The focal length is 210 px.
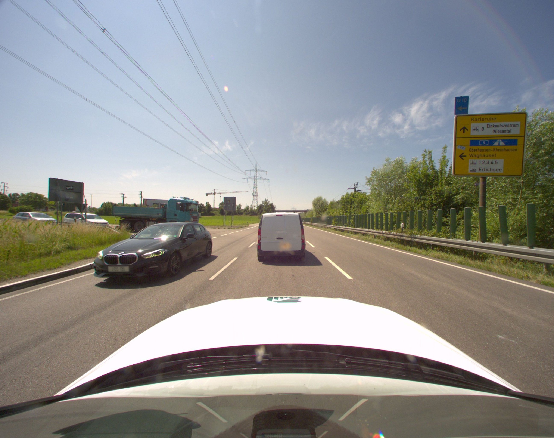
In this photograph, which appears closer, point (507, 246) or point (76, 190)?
point (507, 246)

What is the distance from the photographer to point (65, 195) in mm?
15236

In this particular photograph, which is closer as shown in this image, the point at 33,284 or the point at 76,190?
the point at 33,284

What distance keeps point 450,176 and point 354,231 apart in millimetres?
9872

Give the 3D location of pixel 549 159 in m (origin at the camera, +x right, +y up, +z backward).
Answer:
(11.92, 2.54, -9.19)

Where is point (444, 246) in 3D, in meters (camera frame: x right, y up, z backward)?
(6.80, -1.18, -8.60)

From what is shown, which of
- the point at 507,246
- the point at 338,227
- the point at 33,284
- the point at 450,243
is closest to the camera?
the point at 33,284

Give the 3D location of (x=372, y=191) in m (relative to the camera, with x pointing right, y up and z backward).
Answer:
(9.43, 2.62, -21.42)

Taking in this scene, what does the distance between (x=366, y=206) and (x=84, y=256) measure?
2151 centimetres

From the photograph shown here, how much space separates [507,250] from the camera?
6055mm

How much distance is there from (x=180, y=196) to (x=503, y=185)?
22.8 metres

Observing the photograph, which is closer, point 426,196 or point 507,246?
point 507,246

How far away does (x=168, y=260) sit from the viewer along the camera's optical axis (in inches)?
244

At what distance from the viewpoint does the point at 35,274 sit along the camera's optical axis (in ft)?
17.7

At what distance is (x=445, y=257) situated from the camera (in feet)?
25.4

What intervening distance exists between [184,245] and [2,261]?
5382mm

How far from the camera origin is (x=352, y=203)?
92.6ft

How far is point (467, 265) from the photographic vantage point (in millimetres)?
6708

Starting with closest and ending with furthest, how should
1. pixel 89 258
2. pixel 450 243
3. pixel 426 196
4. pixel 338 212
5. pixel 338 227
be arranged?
pixel 89 258 → pixel 450 243 → pixel 426 196 → pixel 338 227 → pixel 338 212

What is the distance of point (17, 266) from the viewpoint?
5.44 m

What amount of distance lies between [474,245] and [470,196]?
17.9 ft

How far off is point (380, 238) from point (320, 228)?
16684 millimetres

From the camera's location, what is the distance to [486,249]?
6640mm
